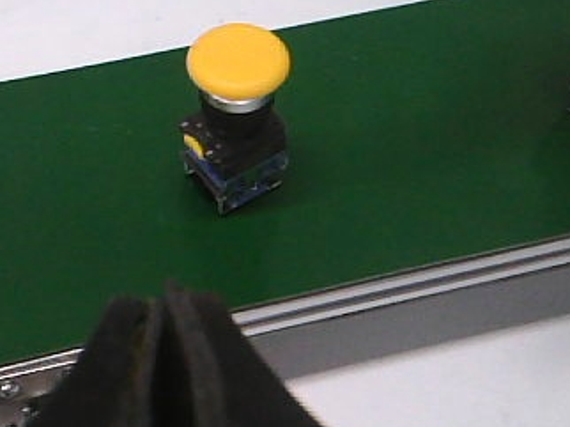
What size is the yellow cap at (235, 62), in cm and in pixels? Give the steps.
Physical size ≈ 3.7 cm
Endpoints: (186, 62), (289, 62)
Apparent size = 289 − 186 = 103 px
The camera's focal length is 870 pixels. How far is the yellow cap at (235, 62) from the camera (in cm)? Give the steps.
Depth = focal length × physical size / apparent size = 870 × 3.7 / 103 = 31.3 cm
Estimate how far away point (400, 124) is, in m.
0.39
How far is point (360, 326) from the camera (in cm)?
39.8
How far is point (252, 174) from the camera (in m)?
0.35
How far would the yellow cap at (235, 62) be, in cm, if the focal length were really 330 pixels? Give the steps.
Depth = focal length × physical size / apparent size = 330 × 3.7 / 103 = 11.9 cm
